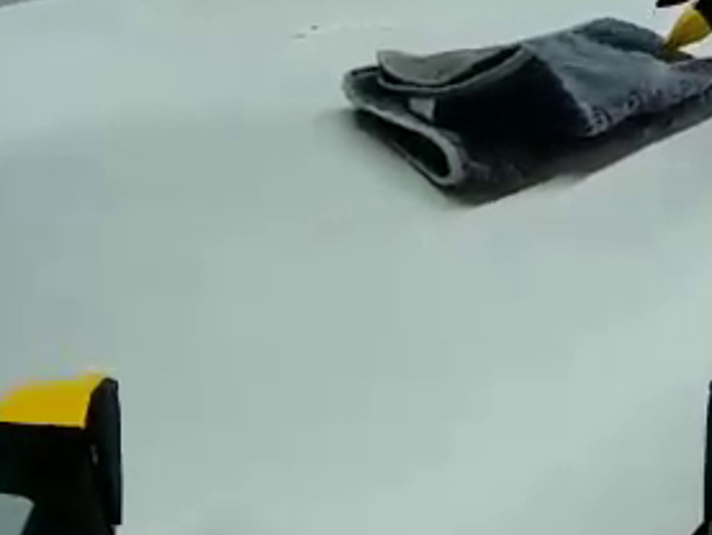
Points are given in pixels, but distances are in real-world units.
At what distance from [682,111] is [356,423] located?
1.339 feet

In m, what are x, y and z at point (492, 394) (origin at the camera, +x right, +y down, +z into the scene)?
(0.049, 0.049, 0.195)

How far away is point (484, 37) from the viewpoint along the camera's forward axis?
1.872ft

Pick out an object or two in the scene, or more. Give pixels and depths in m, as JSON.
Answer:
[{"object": "white table", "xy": [273, 291], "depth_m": 0.243}, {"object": "grey fluffy towel", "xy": [543, 99], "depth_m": 0.304}]

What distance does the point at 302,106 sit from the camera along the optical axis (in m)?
0.410

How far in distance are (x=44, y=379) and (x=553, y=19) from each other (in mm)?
732

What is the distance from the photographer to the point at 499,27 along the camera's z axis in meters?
0.616

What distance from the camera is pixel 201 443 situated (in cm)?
17.9

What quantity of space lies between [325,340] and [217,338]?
0.146 feet

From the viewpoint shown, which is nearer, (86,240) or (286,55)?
(86,240)

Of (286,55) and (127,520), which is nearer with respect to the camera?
(127,520)

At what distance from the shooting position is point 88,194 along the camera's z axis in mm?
304

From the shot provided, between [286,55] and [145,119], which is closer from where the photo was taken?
[145,119]

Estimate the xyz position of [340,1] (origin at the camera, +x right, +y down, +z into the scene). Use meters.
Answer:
(-0.031, -0.391, 0.737)

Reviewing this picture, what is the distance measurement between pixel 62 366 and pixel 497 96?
0.904 feet

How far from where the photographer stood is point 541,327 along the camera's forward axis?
22.0 cm

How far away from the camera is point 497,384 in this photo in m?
0.198

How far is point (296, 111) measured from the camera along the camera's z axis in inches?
15.86
